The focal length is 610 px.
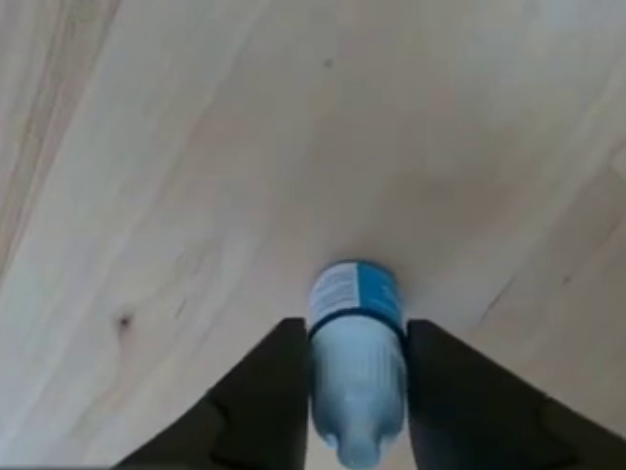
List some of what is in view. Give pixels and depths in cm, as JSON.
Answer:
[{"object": "small dropper bottle", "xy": [356, 360], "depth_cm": 9.9}, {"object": "tabletop", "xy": [81, 132], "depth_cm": 12.5}]

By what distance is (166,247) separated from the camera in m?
0.132

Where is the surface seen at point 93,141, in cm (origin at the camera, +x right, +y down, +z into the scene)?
(-4.6, -1.9, 12.6)

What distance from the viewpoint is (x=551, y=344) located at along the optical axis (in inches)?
5.11

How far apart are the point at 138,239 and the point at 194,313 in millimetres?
21

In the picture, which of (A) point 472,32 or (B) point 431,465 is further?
(A) point 472,32

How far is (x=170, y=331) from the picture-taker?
13.9 cm

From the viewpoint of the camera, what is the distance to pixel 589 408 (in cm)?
13.4

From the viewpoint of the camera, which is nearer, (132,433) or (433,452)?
(433,452)

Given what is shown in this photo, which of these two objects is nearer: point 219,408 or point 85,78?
point 219,408

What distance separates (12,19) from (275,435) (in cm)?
10.0

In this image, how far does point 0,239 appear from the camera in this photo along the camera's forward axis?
0.136 meters

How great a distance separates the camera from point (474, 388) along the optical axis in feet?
0.254

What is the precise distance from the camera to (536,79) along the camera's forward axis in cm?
11.2

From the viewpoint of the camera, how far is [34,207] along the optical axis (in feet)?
0.434

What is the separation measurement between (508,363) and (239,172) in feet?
0.232

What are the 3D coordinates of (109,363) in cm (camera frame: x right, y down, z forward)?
(-4.8, 3.1, 14.4)

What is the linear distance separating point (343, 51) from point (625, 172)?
58 mm
